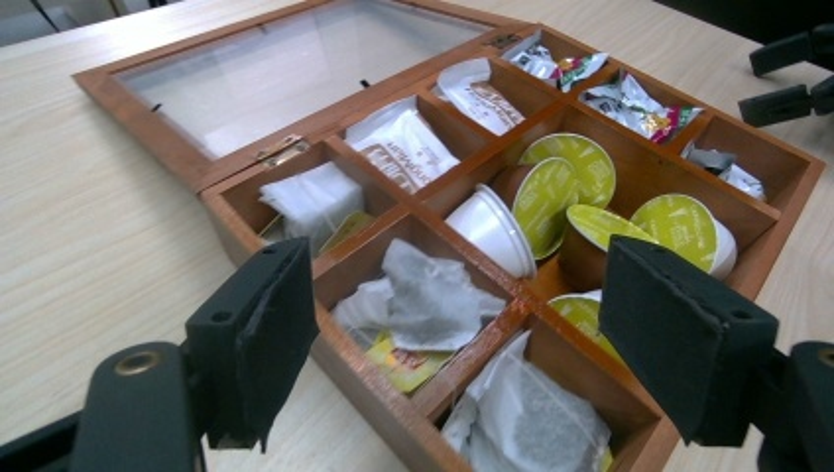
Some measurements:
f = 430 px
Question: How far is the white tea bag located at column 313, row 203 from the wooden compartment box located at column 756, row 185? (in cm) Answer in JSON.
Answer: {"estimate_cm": 24}

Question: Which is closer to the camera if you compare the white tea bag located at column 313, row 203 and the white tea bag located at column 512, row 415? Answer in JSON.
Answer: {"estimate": "white tea bag located at column 512, row 415"}

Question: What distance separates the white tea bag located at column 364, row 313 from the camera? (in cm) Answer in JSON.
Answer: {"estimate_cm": 17}

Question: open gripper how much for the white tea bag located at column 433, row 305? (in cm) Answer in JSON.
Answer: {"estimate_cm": 4}

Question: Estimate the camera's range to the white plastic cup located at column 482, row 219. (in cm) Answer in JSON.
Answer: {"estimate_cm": 19}

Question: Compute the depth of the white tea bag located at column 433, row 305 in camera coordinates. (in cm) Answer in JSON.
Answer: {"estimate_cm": 16}

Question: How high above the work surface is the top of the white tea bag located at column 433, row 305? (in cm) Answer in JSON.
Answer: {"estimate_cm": 5}

